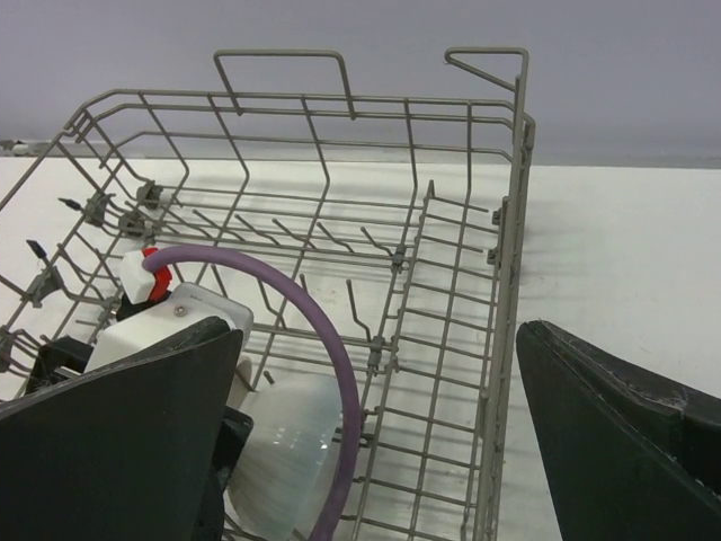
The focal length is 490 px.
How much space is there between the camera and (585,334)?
474 millimetres

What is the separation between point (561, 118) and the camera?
1.855ft

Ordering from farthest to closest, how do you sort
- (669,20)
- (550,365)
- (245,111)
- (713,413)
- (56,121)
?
(56,121), (245,111), (669,20), (550,365), (713,413)

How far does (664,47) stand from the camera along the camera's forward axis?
470 millimetres

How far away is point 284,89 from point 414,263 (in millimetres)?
276

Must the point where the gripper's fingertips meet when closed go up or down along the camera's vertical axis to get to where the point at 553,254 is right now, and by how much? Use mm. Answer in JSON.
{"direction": "up", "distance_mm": 36}

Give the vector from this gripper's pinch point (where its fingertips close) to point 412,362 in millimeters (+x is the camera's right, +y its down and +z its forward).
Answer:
(48, 74, 340)

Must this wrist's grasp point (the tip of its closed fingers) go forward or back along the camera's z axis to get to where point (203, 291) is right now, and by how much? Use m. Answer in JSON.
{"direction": "forward", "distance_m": 0.092}

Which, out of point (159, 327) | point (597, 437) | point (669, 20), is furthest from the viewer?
point (669, 20)

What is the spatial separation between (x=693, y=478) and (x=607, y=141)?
60.3 cm

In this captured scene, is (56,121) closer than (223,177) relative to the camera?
No

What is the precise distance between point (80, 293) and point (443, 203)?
1.449 feet

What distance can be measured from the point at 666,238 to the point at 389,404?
352 mm

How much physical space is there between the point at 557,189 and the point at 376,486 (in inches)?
15.40

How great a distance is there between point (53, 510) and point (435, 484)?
0.40m

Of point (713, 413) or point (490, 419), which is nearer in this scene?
point (713, 413)

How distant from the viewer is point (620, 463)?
8.6 cm

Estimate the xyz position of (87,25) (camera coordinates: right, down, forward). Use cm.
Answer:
(-32.2, -28.9, 58.7)

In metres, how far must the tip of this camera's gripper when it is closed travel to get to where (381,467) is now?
0.33

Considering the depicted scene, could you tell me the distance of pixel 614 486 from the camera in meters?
0.09

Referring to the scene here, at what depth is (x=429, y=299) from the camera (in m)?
0.52

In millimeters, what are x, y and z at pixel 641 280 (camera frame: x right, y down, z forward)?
(294, 10, 494)

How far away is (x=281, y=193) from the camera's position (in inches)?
25.09

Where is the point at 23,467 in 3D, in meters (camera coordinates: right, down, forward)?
(-0.043, 0.025, 0.064)

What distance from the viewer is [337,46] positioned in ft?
1.78

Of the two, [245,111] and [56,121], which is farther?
[56,121]

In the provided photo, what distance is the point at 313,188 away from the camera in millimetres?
633
